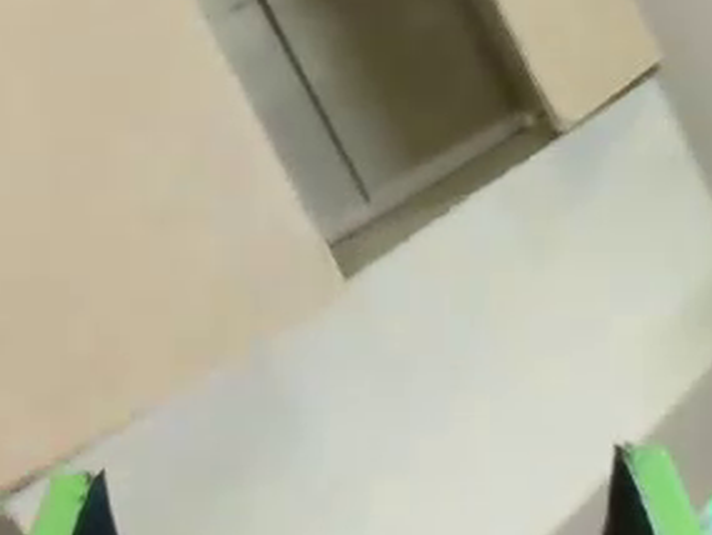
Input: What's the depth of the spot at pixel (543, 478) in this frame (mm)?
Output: ~349 mm
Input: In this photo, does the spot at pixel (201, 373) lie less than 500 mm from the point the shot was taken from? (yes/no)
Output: Yes
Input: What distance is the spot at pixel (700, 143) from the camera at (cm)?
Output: ~57.7 cm
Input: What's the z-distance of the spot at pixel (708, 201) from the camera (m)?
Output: ~0.425 m
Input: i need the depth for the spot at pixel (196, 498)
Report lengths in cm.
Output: ~27.8 cm
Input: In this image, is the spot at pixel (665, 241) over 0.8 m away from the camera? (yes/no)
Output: No
